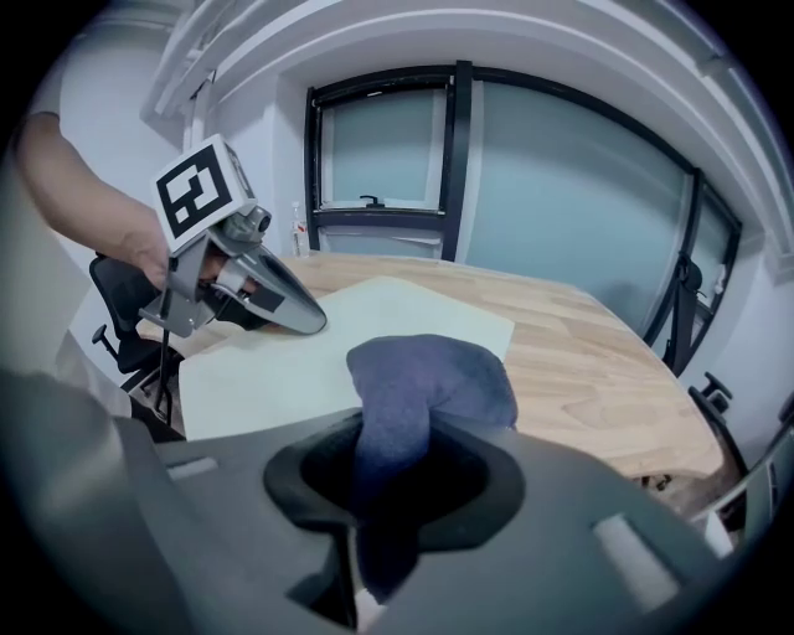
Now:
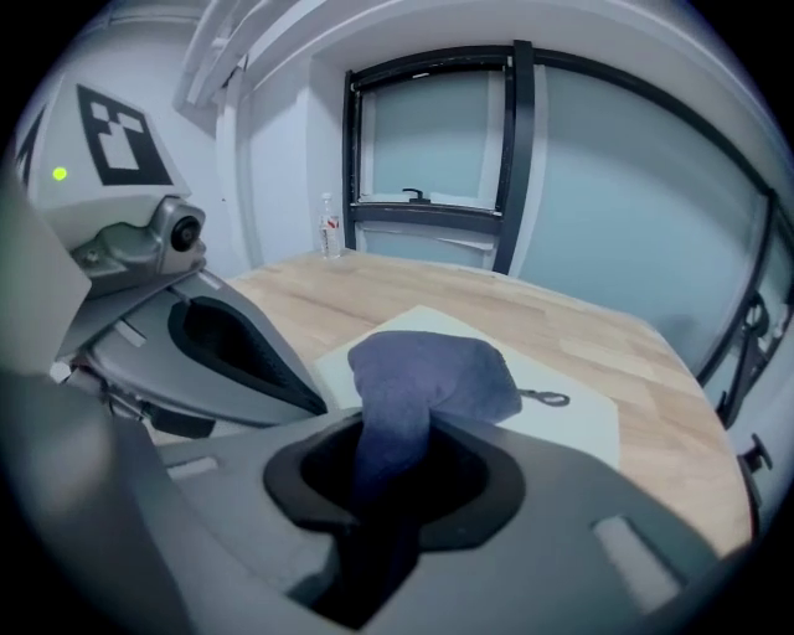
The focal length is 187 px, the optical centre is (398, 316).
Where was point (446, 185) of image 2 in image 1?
[397, 191]
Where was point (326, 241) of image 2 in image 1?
[297, 243]
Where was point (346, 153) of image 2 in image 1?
[308, 164]
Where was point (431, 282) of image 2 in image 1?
[386, 268]
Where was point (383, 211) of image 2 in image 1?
[344, 216]
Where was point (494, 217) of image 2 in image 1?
[438, 216]
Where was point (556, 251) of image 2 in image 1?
[494, 240]
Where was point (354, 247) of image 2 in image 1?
[318, 249]
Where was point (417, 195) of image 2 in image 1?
[373, 201]
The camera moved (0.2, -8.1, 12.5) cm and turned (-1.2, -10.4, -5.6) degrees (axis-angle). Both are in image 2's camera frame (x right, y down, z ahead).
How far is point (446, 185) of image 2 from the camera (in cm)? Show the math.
Same point in image 1: (397, 191)
Lens distortion: too large to triangulate
Estimated depth ≈ 82.5 cm
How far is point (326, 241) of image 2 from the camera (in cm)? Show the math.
Same point in image 1: (297, 243)
Lens distortion: too large to triangulate
Estimated depth ≈ 61.0 cm
